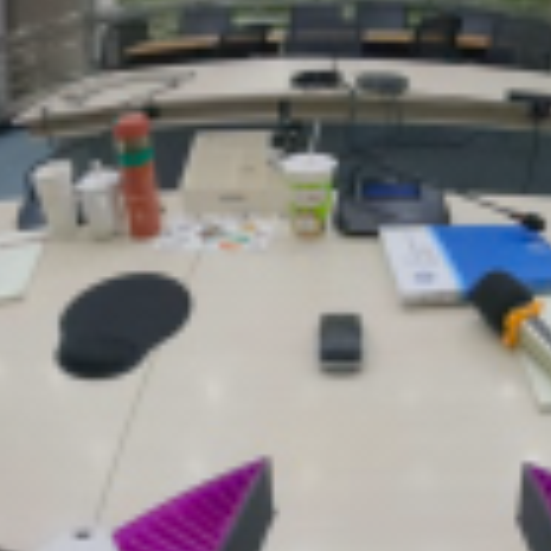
Query: Tell me if the cup at column 139, row 192 is nearer to the camera than 2 m.
A) Yes
B) No
Result: A)
Query: If you measured straight from the small dark mouse at column 334, row 340 to the blue book at column 429, row 257 with a ruler, what would you get?
A) 0.252 m
B) 0.360 m
Result: A)
Query: how far apart the cup at column 139, row 192 and point column 109, row 8
A) 2.786 m
B) 5.310 m
Result: B)
Query: distance camera the small dark mouse at column 334, row 340
A) 0.322 m
B) 1.206 m
C) 0.166 m
D) 0.623 m
Result: D)
Query: How far is it from point column 429, row 322 over to point column 74, row 121?
A) 1.956 m
B) 1.213 m
Result: A)
Query: I need to know: is the blue book at column 429, row 257 nearer the camera than point column 316, row 441 is?
A) Yes
B) No
Result: B)
Query: Distance of point column 322, row 482 relative to point column 97, row 429?
A) 0.267 m
B) 0.560 m
C) 0.060 m
D) 0.127 m
Result: A)
Query: Which of point column 97, row 429 and point column 429, row 322 is at the front, depth-wise?
A) point column 429, row 322
B) point column 97, row 429
Result: B)
